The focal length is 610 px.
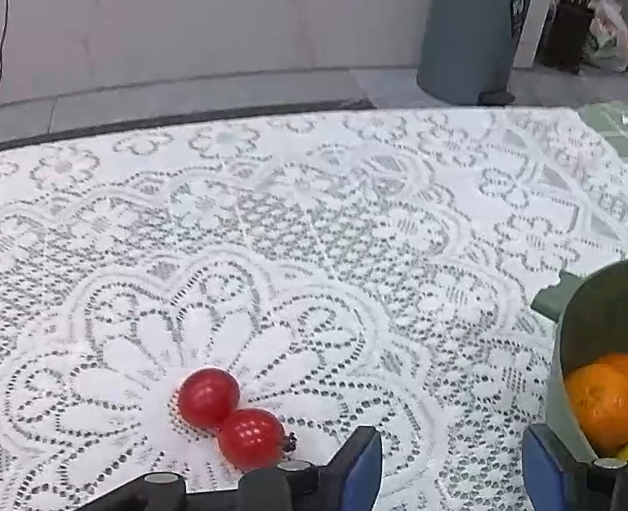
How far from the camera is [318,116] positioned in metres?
0.559

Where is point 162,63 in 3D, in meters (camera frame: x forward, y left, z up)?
(1.493, 0.407, 0.489)

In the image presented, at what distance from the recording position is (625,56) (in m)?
1.882

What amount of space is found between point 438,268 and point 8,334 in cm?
28.4

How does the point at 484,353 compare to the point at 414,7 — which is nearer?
the point at 484,353

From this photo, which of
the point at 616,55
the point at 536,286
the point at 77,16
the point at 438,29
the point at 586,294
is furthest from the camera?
the point at 616,55

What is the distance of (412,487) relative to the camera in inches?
11.03

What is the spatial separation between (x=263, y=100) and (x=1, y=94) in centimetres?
69.8

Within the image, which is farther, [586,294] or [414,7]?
[414,7]

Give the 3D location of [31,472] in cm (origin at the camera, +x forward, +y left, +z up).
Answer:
(27.3, 14.9, -10.4)

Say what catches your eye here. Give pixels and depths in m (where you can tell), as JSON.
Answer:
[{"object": "grey bin", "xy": [477, 23], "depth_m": 1.411}, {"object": "green bowl", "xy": [620, 297], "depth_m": 0.297}, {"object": "white lace cloth", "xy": [203, 256]}]

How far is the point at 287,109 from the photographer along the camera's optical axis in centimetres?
146.3

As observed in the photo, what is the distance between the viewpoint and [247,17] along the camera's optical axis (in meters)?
1.486

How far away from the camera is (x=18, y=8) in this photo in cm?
127.9

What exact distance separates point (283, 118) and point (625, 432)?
40.9 cm

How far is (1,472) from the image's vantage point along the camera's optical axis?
0.270 meters

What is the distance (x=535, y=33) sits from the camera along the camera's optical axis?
1729 mm

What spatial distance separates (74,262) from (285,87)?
124.6 cm
